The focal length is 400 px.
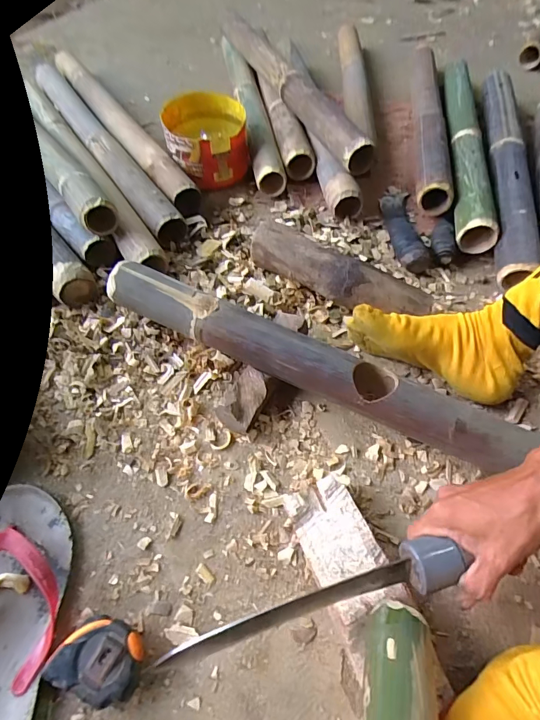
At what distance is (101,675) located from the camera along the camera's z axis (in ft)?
1.069

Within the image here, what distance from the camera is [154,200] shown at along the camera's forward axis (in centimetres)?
62.1

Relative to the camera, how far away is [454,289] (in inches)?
23.83

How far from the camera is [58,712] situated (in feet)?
1.096

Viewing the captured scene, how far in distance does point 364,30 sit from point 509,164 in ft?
2.577

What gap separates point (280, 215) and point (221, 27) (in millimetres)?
669

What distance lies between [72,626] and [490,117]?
102.3 centimetres

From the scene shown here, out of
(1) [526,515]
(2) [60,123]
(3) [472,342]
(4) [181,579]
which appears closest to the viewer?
(1) [526,515]

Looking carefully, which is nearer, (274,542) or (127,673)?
(127,673)

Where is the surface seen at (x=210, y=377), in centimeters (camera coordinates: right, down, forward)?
(-7.5, 2.2, 50.8)

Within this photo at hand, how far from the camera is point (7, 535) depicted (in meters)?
0.373

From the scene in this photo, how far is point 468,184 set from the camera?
0.645 m

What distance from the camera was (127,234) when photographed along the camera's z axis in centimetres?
57.9

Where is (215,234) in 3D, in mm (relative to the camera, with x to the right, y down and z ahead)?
(-89, -204, 655)

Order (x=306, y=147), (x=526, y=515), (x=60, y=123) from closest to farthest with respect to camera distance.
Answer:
(x=526, y=515) < (x=306, y=147) < (x=60, y=123)

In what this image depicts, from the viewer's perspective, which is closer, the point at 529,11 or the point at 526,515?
the point at 526,515

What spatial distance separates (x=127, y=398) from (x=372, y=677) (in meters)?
0.368

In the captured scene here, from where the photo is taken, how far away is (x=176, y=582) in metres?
0.392

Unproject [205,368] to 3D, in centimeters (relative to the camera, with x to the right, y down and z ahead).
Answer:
(-8.2, 1.1, 51.6)

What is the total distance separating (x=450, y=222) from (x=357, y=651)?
1.953 feet

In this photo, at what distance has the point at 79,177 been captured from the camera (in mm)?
579

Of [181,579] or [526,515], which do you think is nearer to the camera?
[526,515]

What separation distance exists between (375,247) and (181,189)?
1.078ft
